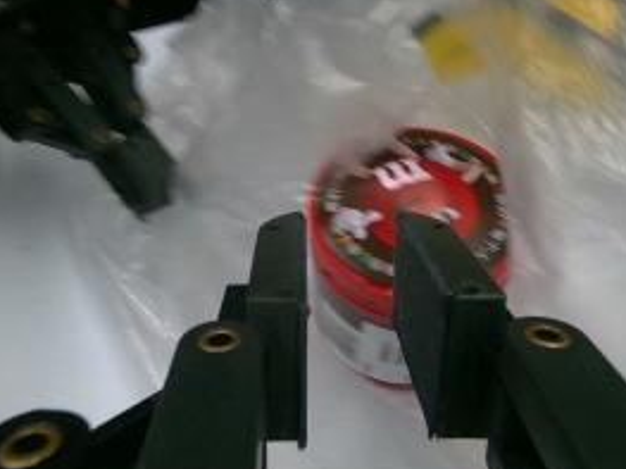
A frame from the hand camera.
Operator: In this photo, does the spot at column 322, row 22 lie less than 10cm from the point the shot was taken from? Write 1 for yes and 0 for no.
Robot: 0
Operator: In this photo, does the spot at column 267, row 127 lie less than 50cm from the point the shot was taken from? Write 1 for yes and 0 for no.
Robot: 1
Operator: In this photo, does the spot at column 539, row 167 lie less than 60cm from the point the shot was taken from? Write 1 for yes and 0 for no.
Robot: 1
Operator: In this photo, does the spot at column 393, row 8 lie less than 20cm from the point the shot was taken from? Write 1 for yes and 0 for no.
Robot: 0
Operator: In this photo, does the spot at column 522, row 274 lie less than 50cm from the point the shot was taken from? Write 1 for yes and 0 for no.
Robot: 1
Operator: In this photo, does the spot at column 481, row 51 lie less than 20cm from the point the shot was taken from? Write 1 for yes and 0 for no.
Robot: 0
